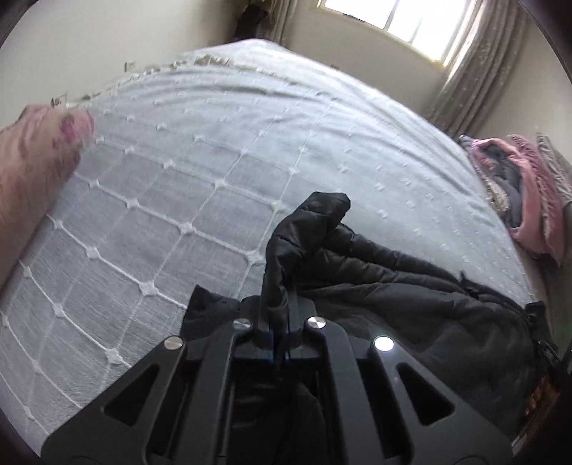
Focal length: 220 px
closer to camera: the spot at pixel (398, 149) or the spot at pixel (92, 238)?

When the spot at pixel (398, 149) and the spot at pixel (92, 238) are compared by distance to the camera, the closer is the spot at pixel (92, 238).

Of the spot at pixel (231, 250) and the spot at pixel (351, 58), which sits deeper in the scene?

Checking the spot at pixel (231, 250) against the spot at pixel (351, 58), the farther from the camera turns out to be the spot at pixel (351, 58).

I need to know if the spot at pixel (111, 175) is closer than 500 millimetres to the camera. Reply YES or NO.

YES

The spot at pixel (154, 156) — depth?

The camera sees the spot at pixel (154, 156) at a depth of 230 millimetres.

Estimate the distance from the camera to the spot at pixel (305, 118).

From the lens, the spot at pixel (305, 118) is about 411 millimetres away.

